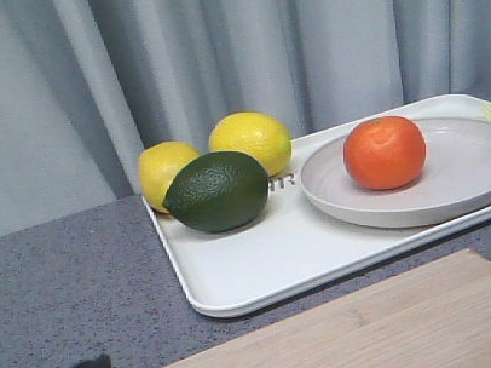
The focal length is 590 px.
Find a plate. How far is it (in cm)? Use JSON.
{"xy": [478, 159], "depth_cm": 54.6}
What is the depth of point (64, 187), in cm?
58.7
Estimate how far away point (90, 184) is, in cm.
59.8
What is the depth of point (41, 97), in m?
0.55
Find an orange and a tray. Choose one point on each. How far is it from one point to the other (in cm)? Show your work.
Orange: pixel (385, 150), depth: about 48.4 cm
Tray: pixel (240, 271), depth: about 44.4 cm
Gap across the image: about 14.9 cm
Depth gap = 48.4 - 44.4 = 4.0 cm
Distance = sqrt(gap across the image^2 + depth gap^2) = sqrt(14.9^2 + 4.0^2) = 15.4 cm
